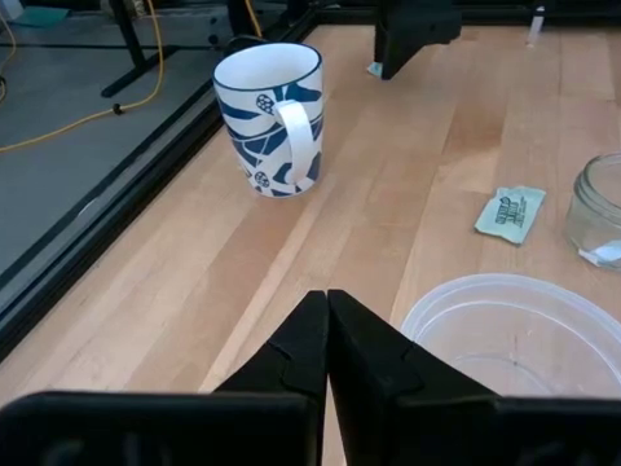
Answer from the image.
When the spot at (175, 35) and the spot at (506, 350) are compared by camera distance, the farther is the spot at (175, 35).
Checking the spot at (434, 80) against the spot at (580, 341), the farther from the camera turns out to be the spot at (434, 80).
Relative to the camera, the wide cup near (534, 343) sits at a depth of 9.4 in.
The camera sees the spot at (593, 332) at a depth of 8.1 in.
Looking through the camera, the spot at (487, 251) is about 12.1 in away.
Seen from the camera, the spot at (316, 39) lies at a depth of 25.0 in.
